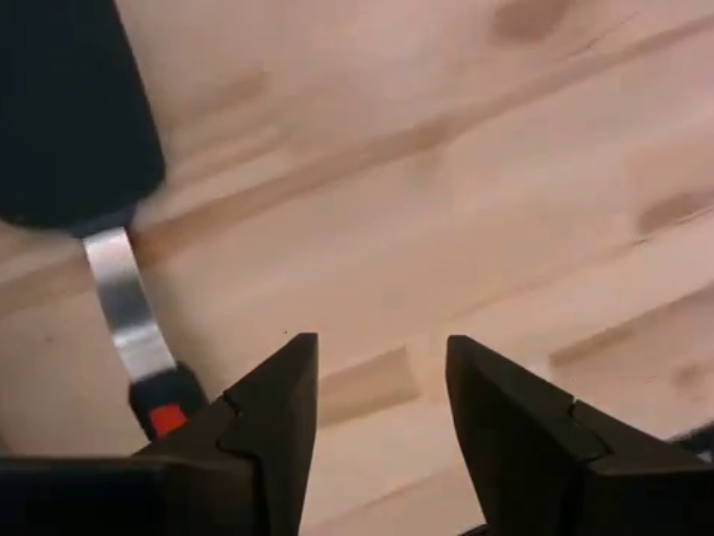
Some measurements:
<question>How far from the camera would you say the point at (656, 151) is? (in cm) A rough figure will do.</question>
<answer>23</answer>
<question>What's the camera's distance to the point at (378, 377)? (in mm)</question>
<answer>233</answer>
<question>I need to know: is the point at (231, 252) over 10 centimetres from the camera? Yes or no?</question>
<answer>Yes</answer>
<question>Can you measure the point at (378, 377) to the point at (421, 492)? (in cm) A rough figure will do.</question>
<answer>8</answer>
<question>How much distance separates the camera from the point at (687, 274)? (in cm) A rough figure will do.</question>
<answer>26</answer>
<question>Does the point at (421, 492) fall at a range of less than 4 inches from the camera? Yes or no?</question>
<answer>No</answer>
